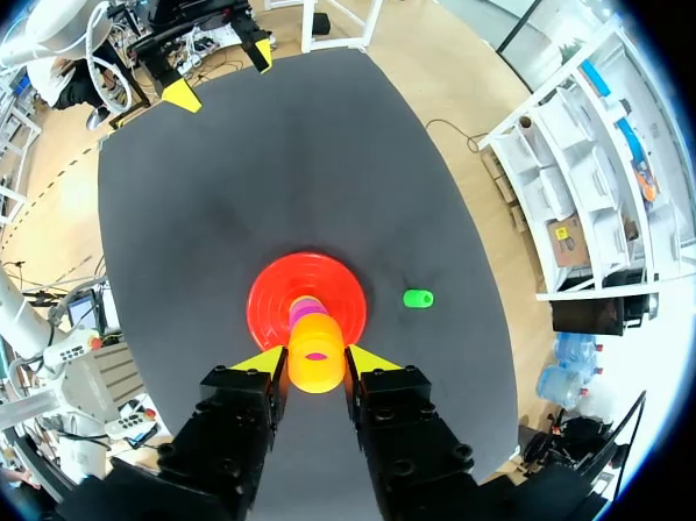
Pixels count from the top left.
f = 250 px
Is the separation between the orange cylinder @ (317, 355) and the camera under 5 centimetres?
no

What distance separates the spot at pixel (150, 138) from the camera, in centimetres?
32.5 centimetres

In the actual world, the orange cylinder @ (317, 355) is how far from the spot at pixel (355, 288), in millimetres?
246 millimetres

